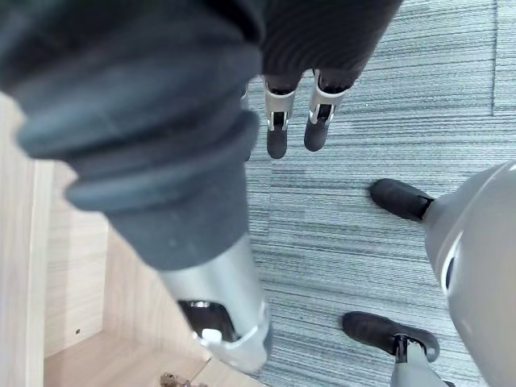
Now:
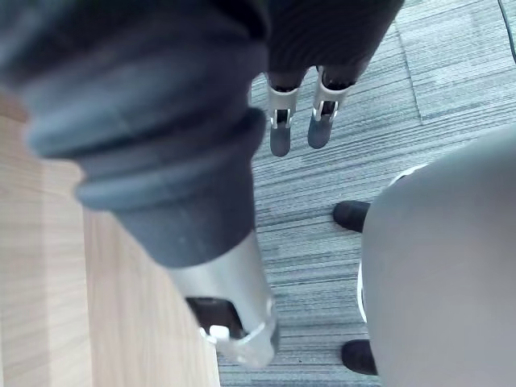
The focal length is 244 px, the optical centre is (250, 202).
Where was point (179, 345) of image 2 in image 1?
hidden
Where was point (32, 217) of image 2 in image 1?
hidden
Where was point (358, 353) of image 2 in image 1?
[360, 324]
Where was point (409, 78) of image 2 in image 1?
[493, 60]
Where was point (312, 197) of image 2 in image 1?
[352, 167]
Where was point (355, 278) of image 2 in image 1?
[375, 256]
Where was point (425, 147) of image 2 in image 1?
[488, 139]
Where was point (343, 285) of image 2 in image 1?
[361, 260]
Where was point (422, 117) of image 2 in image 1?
[495, 106]
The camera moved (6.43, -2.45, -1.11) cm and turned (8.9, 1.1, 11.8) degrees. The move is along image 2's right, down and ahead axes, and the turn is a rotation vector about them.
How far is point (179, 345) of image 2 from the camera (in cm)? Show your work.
Same point in image 1: hidden, so can't triangulate
Estimated depth ≈ 59.2 cm
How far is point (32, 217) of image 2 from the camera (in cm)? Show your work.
Same point in image 1: hidden, so can't triangulate
Estimated depth ≈ 60.4 cm
